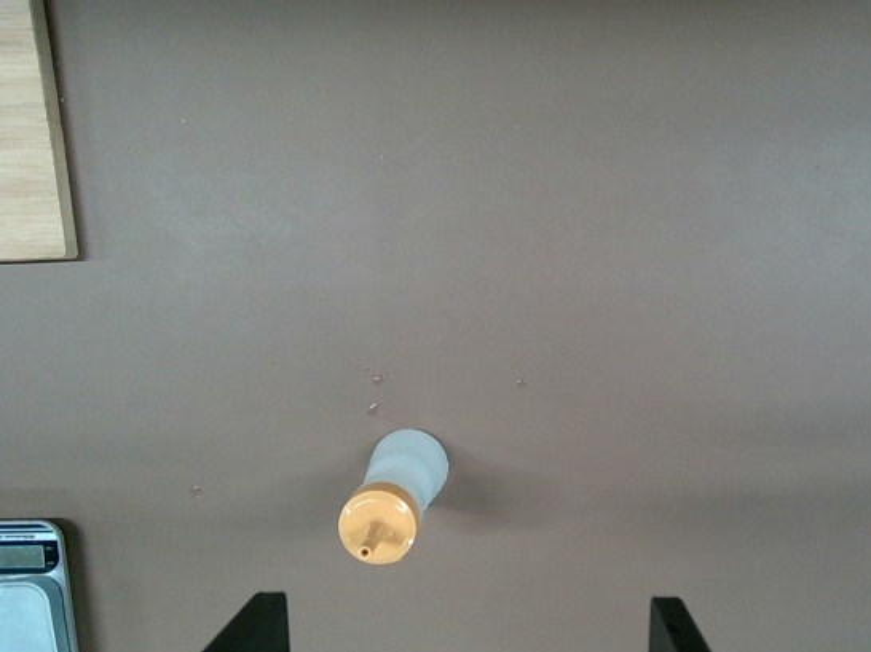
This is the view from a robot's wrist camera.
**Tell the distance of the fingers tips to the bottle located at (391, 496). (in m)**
0.257

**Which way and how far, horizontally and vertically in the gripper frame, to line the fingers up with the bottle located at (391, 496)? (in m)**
0.069 to the left, 0.043 down

